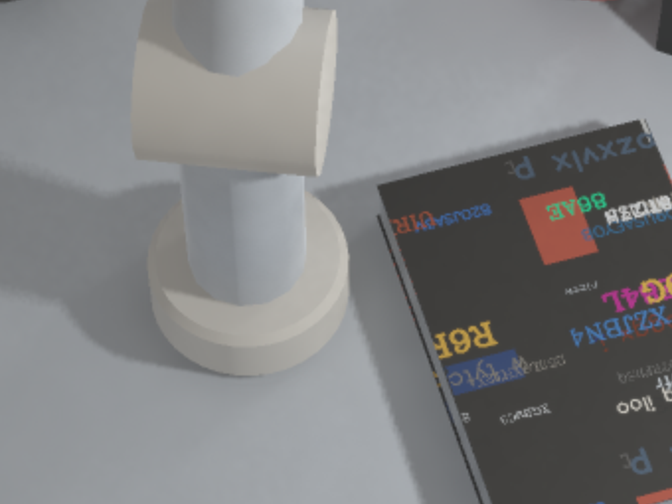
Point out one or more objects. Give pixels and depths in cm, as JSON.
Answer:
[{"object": "book", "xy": [580, 344], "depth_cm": 131.4}]

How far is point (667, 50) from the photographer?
4.707ft

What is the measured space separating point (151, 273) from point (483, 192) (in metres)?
0.17

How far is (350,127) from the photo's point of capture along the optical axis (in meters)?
1.42

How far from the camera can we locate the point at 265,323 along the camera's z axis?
131.4 cm

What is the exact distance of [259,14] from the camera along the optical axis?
1165mm

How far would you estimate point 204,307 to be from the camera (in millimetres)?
1319

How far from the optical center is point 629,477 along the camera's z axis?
1277mm

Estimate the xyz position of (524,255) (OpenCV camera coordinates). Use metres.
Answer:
(0.090, 0.002, 1.341)

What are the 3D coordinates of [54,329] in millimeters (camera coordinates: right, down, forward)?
(-136, 37, 1354)

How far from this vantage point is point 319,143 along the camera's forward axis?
120.2 centimetres

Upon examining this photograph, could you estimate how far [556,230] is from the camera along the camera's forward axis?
53.08 inches
